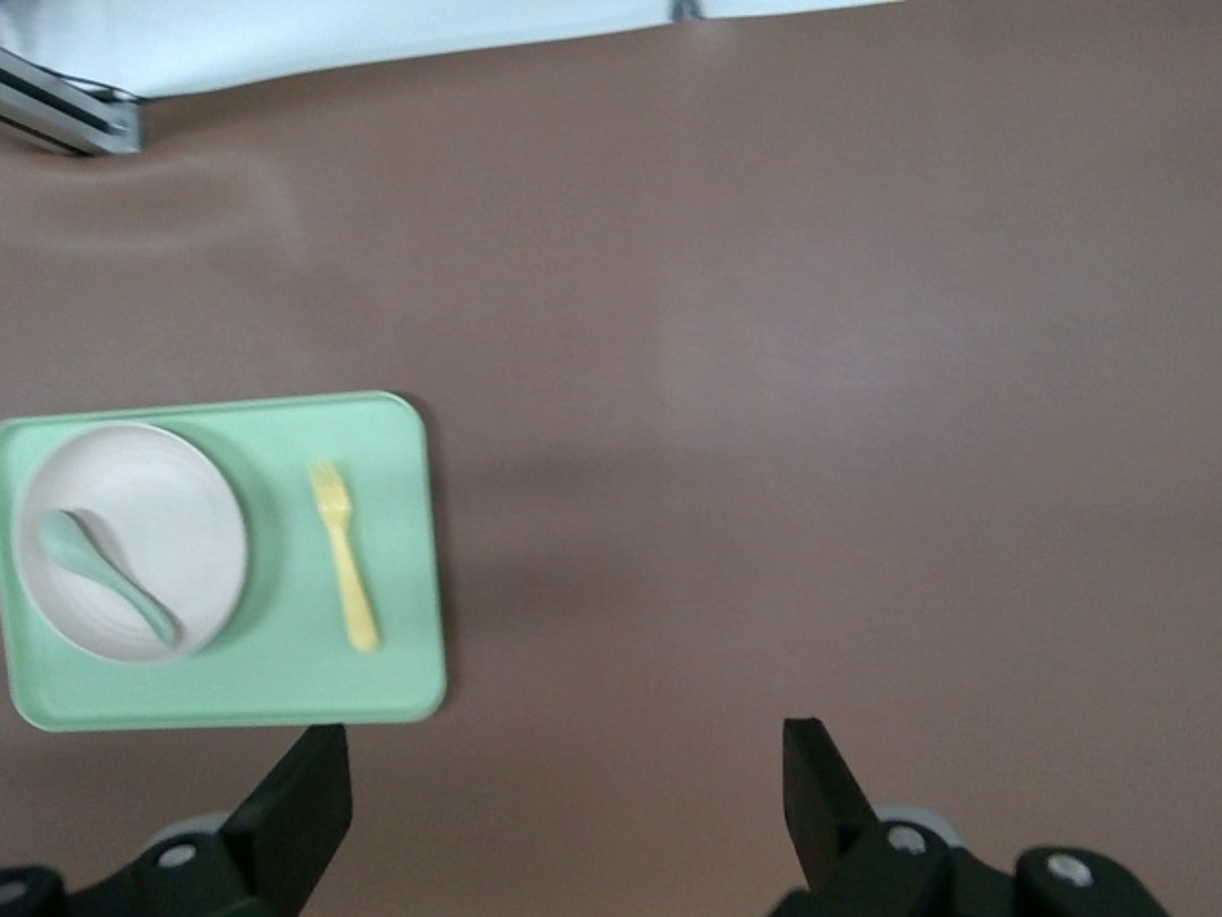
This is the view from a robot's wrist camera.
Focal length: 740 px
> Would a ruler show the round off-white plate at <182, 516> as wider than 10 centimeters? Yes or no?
yes
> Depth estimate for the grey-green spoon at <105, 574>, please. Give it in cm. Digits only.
60.1
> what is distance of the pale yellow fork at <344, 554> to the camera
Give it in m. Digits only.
0.595
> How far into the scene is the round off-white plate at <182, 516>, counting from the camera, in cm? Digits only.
60.4
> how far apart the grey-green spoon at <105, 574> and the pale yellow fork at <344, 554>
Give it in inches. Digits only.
7.9
